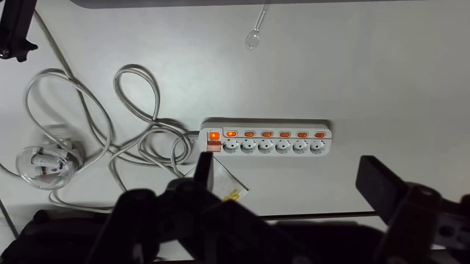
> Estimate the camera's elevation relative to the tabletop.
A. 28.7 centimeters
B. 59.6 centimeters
B
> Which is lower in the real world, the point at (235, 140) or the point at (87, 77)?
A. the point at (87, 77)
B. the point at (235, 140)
A
